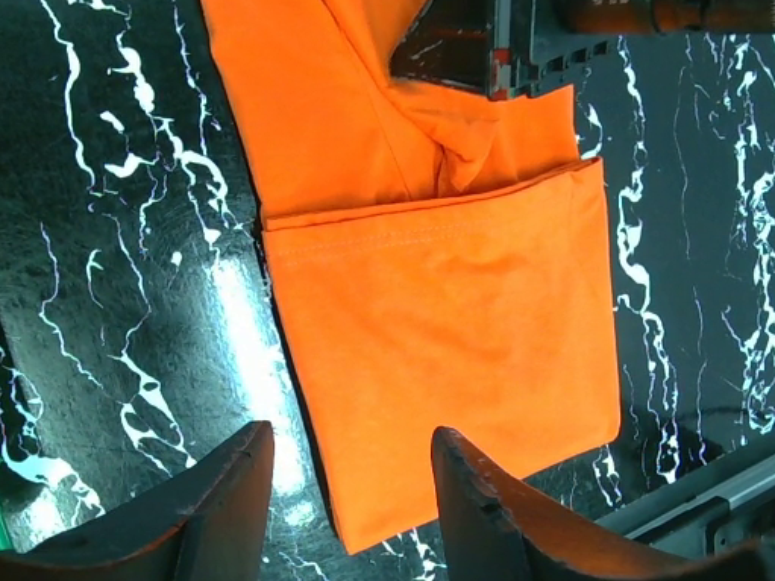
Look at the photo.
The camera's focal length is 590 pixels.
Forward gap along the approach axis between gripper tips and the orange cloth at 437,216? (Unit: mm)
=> 186 mm
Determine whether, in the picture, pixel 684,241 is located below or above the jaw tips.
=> Above
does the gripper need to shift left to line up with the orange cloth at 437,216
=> No
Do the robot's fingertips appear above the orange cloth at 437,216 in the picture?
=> No
